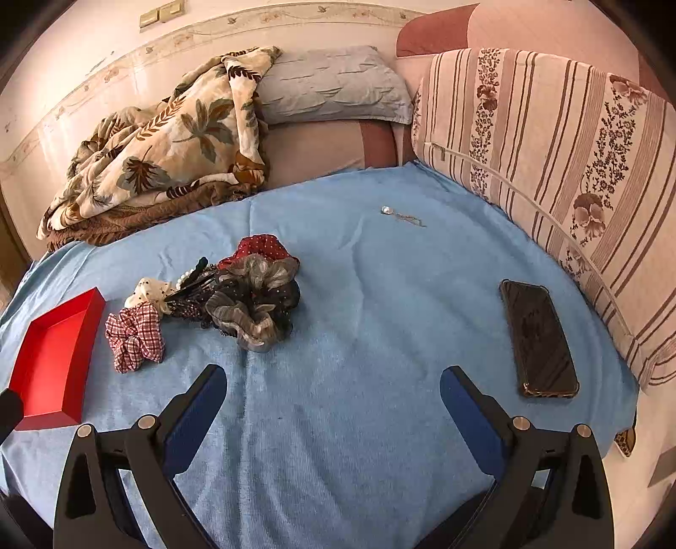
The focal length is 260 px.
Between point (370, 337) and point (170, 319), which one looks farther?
point (170, 319)

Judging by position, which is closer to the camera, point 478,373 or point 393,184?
point 478,373

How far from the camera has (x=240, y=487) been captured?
154 millimetres

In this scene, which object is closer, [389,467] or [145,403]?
[389,467]

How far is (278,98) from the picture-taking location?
0.457 metres

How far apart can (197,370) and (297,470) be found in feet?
0.485

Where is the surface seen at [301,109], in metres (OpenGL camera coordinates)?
(-0.073, 0.419, -0.486)

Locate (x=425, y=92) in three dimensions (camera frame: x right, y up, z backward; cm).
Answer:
(22.4, 49.0, -46.6)

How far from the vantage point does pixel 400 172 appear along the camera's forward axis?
59.0cm

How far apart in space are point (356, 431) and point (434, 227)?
338 mm

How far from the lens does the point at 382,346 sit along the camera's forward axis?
248 mm

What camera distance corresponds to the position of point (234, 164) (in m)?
0.541

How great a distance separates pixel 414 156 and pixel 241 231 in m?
0.519

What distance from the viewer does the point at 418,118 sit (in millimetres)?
521

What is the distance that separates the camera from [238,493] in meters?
0.149

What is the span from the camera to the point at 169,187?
48.4 centimetres

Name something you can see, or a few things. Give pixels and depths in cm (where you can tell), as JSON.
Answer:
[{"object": "phone", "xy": [539, 338], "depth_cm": 21.6}, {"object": "small silver chain", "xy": [402, 216]}, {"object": "striped cushion", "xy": [549, 148]}]

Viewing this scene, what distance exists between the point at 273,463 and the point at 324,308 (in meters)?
0.173
